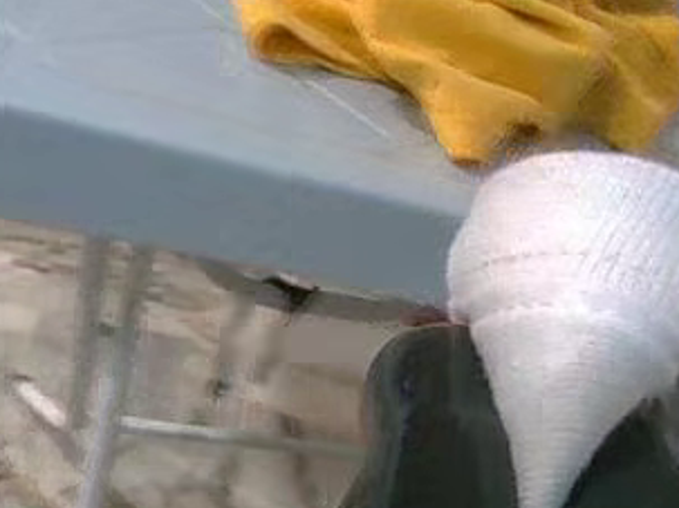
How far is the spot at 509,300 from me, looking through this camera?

Looks like 7.7 centimetres.

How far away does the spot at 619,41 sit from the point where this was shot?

Close to 42.2 centimetres.

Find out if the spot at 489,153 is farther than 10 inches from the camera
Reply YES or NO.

YES

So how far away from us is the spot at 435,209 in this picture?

Roughly 31.7 centimetres from the viewpoint.

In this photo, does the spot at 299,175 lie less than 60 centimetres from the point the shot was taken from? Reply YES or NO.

YES

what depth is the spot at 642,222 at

About 7.9 centimetres from the camera.

